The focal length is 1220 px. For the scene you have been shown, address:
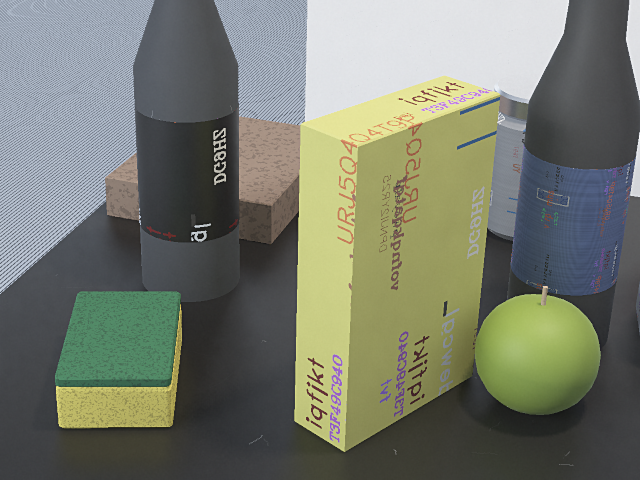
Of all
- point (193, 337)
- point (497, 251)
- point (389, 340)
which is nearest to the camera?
point (389, 340)

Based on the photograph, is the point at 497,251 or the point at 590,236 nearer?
the point at 590,236

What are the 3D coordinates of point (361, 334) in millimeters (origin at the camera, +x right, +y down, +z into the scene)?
(20, 45, 576)

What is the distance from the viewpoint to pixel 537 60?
4.019 ft

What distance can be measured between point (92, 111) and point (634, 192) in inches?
88.52

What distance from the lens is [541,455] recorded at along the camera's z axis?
23.72 inches

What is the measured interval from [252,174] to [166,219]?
133mm

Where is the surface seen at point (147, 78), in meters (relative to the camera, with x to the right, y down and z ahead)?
(-0.095, -0.089, 0.673)

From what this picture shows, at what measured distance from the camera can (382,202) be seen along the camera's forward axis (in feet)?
1.812

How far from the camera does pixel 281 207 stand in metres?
0.806

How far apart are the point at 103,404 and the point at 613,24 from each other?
0.319 meters

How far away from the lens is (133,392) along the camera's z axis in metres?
0.602

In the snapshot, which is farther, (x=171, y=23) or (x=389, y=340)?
(x=171, y=23)

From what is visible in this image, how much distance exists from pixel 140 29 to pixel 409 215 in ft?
11.465

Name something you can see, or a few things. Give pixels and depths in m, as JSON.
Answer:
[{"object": "box", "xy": [390, 254], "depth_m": 0.571}]

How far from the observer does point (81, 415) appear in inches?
23.88

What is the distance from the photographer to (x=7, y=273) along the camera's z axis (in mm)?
2456

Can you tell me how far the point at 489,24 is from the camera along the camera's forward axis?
1.224 m
